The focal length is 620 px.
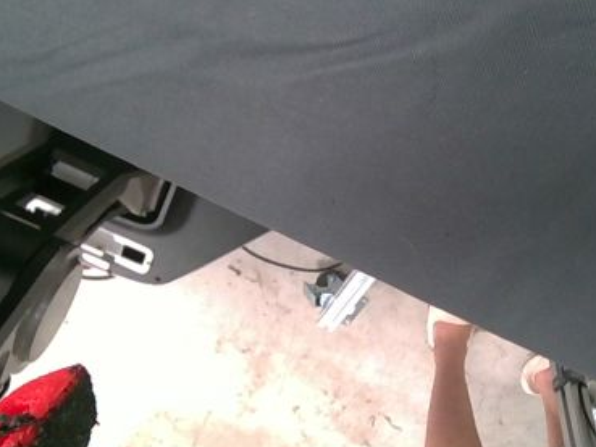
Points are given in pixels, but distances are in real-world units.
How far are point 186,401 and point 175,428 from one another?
0.448 ft

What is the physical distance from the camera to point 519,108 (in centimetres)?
21.7

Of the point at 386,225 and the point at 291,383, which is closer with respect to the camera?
the point at 386,225

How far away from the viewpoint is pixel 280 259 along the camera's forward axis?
1.457 metres

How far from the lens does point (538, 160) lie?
226mm

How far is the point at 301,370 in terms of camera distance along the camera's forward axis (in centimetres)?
166.1

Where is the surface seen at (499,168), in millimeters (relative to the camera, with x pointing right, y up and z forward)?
(77, 21, 232)

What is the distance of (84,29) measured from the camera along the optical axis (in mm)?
229

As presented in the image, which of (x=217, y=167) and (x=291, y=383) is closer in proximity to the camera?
(x=217, y=167)

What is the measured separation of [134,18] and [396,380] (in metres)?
1.528

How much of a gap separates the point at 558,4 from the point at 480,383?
4.930 feet

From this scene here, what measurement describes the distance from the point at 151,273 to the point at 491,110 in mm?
918

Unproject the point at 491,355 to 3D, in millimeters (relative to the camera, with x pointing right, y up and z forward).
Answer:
(481, -329, 1507)

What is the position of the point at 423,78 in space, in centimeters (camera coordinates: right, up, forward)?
(4.5, 5.2, 21.7)

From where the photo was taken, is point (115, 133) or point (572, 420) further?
point (572, 420)

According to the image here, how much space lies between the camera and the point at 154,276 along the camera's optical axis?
1078mm

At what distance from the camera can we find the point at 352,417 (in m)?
1.741

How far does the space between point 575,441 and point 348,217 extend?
0.889m

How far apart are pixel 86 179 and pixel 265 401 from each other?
3.548 ft

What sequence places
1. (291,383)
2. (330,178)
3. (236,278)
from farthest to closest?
(291,383) → (236,278) → (330,178)

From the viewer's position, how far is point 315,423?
177.3 cm

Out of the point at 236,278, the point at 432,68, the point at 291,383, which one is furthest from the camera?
the point at 291,383

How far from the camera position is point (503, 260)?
25.5cm
